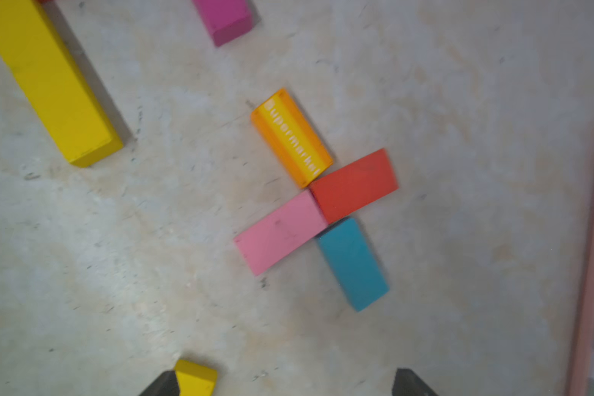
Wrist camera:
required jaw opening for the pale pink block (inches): 1.1
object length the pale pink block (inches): 2.3
